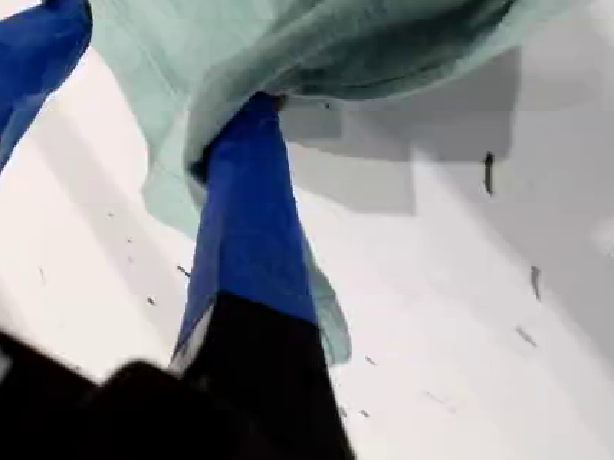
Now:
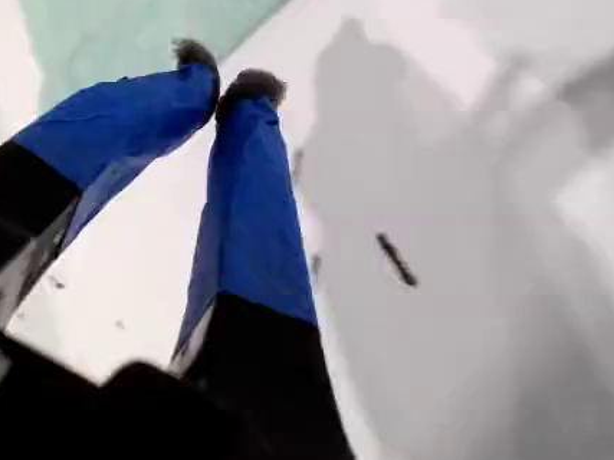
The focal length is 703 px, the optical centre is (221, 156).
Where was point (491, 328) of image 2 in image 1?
out of view
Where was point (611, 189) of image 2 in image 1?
out of view
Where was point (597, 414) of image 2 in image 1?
out of view
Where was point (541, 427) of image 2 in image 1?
out of view
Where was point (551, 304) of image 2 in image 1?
out of view
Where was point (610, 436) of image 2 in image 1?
out of view
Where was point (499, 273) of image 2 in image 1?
out of view
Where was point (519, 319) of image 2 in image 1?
out of view
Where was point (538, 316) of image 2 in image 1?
out of view
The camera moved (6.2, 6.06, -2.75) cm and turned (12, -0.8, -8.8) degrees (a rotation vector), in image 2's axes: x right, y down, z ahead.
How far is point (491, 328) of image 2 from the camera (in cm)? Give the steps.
Match in image 1: out of view, so can't triangulate
Depth ≈ 18.4 cm
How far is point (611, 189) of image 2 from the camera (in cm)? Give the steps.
Match in image 1: out of view, so can't triangulate
Depth ≈ 16.5 cm
